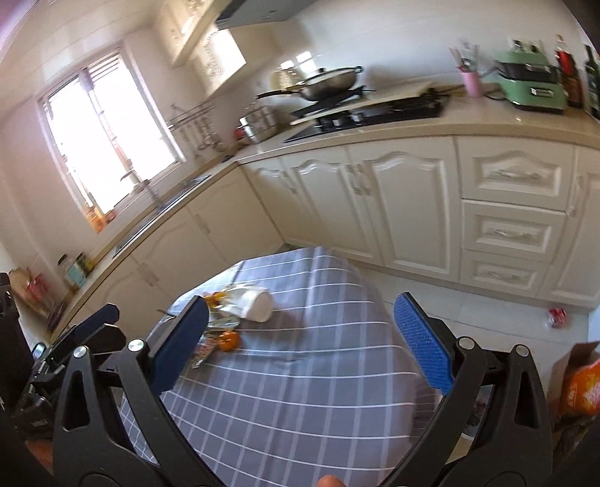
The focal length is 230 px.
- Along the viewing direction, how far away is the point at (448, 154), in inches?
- 22.2 inches
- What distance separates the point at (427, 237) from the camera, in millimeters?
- 834 millimeters
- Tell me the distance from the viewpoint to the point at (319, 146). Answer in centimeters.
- 88.5 centimeters
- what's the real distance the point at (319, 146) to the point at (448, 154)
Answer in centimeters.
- 49.9 centimeters
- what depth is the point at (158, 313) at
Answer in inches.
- 44.4 inches
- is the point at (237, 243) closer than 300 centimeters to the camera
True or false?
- true
